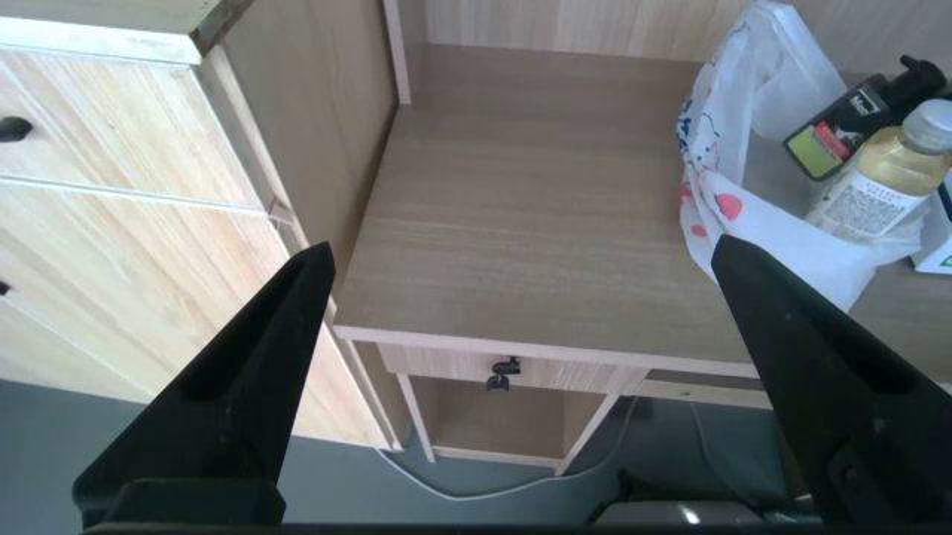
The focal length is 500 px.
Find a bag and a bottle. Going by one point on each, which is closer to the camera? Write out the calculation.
Bag: pixel (768, 82), depth ≈ 57.5 cm
Bottle: pixel (897, 168), depth ≈ 39.4 cm
Compare the depths: 39.4 < 57.5
Closer to the camera: bottle
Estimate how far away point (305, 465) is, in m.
1.059
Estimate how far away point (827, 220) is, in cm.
45.2
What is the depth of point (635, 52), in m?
0.687
